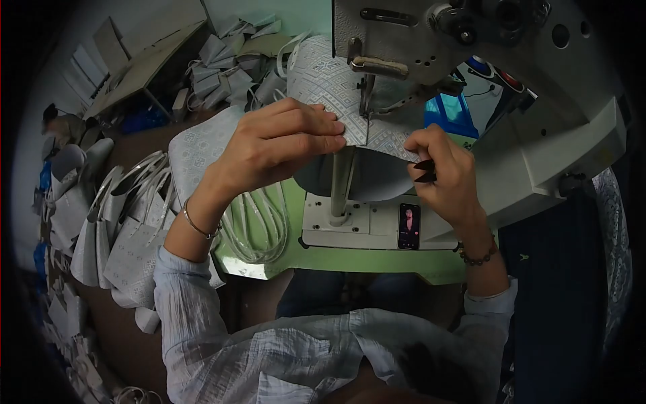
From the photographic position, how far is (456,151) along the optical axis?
167 mm

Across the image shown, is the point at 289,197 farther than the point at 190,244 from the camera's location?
Yes

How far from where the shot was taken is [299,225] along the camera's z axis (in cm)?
63.2

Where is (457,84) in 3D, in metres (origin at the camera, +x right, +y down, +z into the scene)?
(0.127, -0.115, 0.150)

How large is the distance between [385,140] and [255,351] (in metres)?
0.29

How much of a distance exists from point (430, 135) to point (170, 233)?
0.34 m

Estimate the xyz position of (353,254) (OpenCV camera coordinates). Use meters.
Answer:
(0.077, 0.160, 0.608)

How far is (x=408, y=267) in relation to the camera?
1.963 feet

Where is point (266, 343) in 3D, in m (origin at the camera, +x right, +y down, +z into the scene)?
(-0.080, 0.186, 0.215)

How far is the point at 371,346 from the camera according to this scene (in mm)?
231

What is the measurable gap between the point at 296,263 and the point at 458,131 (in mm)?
834

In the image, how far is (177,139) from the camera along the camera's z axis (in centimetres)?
55.2

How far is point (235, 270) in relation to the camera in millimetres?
600

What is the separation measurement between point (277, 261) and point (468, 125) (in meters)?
0.97

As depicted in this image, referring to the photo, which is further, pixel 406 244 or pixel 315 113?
pixel 406 244

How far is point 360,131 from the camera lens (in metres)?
0.19

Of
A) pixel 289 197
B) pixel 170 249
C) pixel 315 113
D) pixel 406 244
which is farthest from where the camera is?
pixel 289 197

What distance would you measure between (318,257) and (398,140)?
0.48 meters

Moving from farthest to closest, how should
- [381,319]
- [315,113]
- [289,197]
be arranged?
1. [289,197]
2. [381,319]
3. [315,113]

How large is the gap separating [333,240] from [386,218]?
0.597ft

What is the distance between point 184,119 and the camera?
1.86 meters

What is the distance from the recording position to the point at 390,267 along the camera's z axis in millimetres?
601

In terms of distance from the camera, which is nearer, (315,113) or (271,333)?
(315,113)
